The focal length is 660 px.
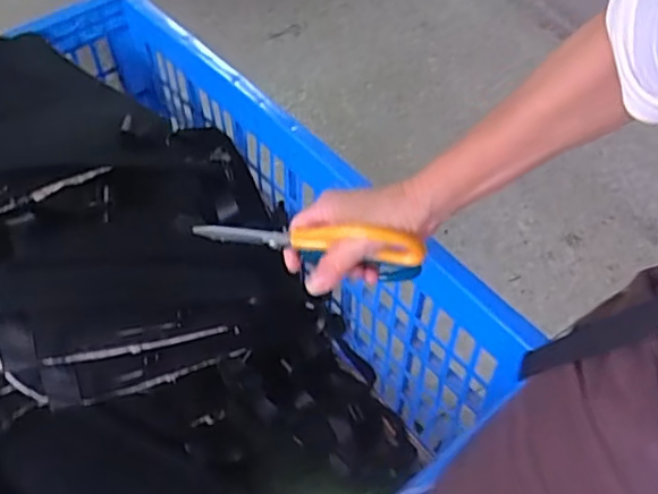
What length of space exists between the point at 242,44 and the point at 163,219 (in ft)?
3.227

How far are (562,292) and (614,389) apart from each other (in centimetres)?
77.4

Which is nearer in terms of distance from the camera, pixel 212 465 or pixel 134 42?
pixel 212 465

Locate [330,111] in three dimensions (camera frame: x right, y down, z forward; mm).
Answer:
(4, -310, 1512)

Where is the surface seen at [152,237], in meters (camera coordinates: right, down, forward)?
(-0.210, -0.011, 0.786)

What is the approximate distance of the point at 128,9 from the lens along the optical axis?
100.4 centimetres

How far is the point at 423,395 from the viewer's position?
86.7 cm

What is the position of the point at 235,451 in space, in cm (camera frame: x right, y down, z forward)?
(-12.0, 26.3, 84.8)

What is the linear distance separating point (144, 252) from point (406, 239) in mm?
387

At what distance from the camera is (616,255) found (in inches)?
48.60

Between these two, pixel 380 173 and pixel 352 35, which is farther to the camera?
pixel 352 35

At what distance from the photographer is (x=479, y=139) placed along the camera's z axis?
47.4 centimetres

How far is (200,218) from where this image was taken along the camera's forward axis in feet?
2.707

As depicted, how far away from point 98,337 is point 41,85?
14.63 inches

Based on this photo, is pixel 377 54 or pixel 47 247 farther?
pixel 377 54

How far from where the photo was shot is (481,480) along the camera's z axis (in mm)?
462

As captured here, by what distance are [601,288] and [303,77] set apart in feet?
2.748

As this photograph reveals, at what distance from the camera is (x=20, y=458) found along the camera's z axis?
29.88 inches

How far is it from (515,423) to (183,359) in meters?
0.431

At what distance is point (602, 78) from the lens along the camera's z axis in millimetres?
429

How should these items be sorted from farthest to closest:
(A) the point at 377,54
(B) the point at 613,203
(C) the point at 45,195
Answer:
(A) the point at 377,54 → (B) the point at 613,203 → (C) the point at 45,195

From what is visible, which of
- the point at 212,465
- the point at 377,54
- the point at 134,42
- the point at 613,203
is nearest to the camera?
the point at 212,465

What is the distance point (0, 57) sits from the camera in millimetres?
908
